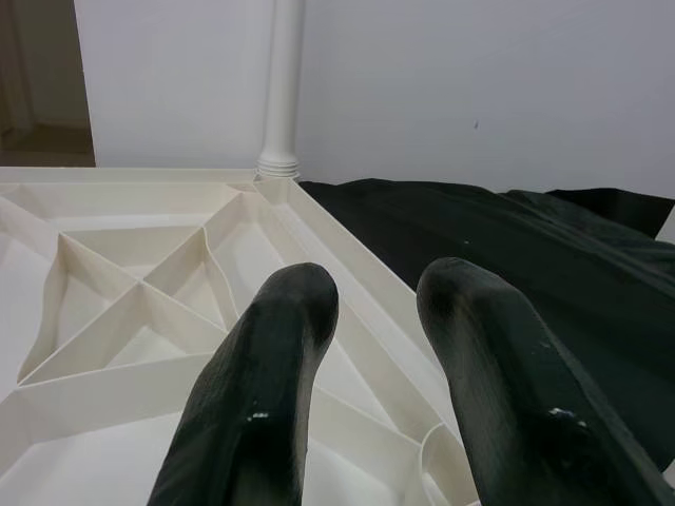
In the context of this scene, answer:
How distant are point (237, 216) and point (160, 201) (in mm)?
82

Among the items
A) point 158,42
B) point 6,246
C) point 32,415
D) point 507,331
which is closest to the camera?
point 507,331

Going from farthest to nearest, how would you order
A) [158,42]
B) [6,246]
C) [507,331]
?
[158,42] → [6,246] → [507,331]

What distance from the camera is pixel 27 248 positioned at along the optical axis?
0.31 m

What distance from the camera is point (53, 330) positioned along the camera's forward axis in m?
0.23

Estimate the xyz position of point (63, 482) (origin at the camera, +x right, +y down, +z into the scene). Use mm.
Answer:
(-108, 89, 166)

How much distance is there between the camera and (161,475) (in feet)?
0.19

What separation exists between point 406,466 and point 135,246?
0.24 m

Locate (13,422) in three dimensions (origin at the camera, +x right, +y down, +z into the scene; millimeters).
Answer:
(-132, 68, 171)

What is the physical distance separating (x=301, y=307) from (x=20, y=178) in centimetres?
42.3

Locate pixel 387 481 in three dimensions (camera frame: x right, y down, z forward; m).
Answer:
(0.018, 0.095, 0.179)

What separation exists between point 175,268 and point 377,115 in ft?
1.29

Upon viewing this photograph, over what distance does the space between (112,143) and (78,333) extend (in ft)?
1.10

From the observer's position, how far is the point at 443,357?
91 millimetres

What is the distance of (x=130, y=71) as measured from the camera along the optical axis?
45.2 cm

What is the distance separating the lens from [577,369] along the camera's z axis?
0.06 metres

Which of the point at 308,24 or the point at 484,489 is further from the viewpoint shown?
the point at 308,24

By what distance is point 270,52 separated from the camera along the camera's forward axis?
0.46 meters

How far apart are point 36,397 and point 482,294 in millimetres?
188

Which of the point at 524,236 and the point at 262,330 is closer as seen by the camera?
the point at 262,330

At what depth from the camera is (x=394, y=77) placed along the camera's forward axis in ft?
1.89

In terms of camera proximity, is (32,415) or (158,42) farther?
(158,42)

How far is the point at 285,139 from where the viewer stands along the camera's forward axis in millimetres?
489
